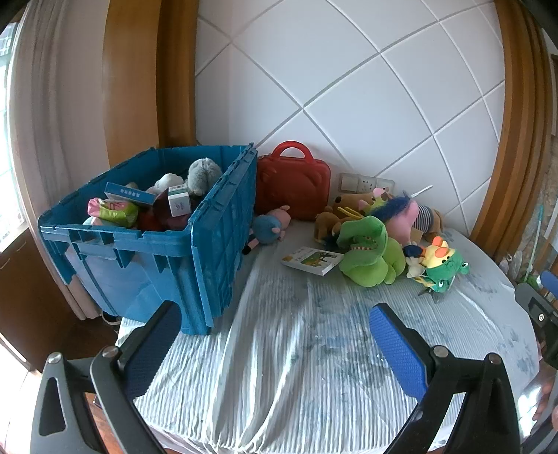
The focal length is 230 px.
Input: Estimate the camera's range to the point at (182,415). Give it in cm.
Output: Roughly 27.4 centimetres from the viewpoint.
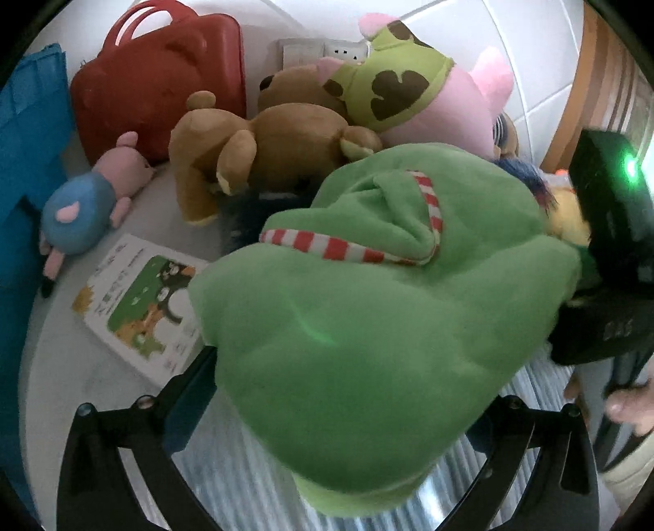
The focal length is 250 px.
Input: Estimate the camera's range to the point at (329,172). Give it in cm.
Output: Roughly 20.2 centimetres from the viewpoint.
